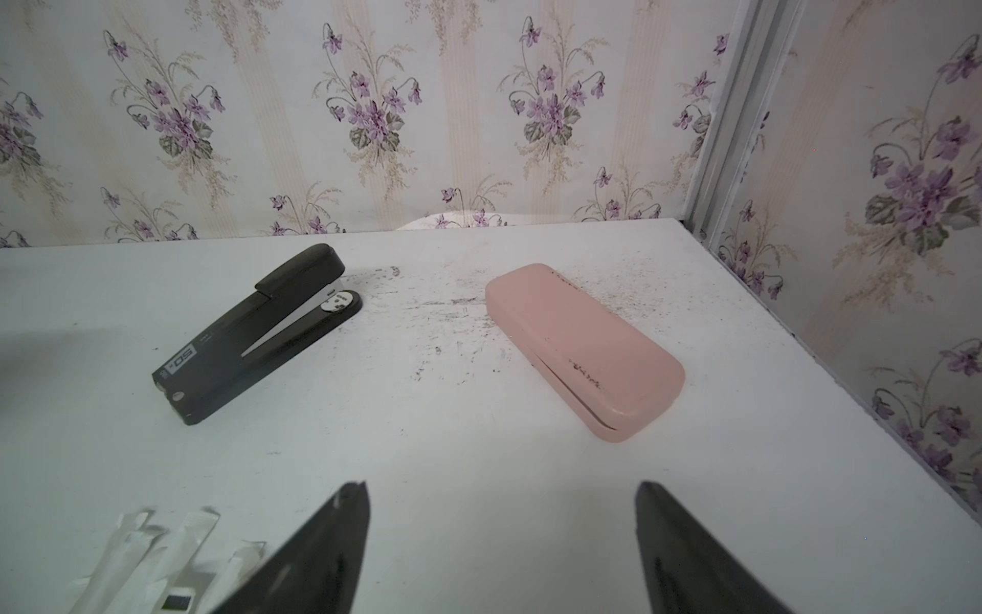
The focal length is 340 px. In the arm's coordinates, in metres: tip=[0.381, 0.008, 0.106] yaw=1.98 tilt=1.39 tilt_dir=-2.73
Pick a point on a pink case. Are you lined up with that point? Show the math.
Pink case: pixel (584, 345)
Going straight down, the gripper lands: below the picture
Gap right in the picture ≈ 0.059 m
Gap up in the picture ≈ 0.134 m
Picture right, in the arm's axes = (cos(yaw), sin(yaw)) = (cos(1.98), sin(1.98)) = (-0.398, 0.917)
Picture up, in the arm's axes = (-sin(yaw), cos(yaw)) = (-0.917, -0.398)
Move = gap right × picture right + gap up × picture up = 0.059 × (-0.398, 0.917) + 0.134 × (-0.917, -0.398) = (-0.146, 0.001) m
Goal = tip + move = (0.381, 0.008) + (-0.146, 0.001) = (0.235, 0.009) m
Length of the move = √((-0.146)² + 0.001²) = 0.146 m
Lined up (within 0.02 m)? 0.146 ≥ 0.02, so no
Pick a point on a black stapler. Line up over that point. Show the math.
Black stapler: pixel (254, 335)
Going straight down, the gripper lands: below the picture
Gap right in the picture ≈ -0.184 m
Gap up in the picture ≈ 0.146 m
Picture right, in the arm's axes = (cos(yaw), sin(yaw)) = (cos(1.98), sin(1.98)) = (-0.398, 0.917)
Picture up, in the arm's axes = (-sin(yaw), cos(yaw)) = (-0.917, -0.398)
Move = gap right × picture right + gap up × picture up = -0.184 × (-0.398, 0.917) + 0.146 × (-0.917, -0.398) = (-0.061, -0.227) m
Goal = tip + move = (0.381, 0.008) + (-0.061, -0.227) = (0.320, -0.219) m
Length of the move = √((-0.061)² + (-0.227)²) = 0.235 m
Lined up before the move (within 0.02 m)? 0.235 ≥ 0.02, so no
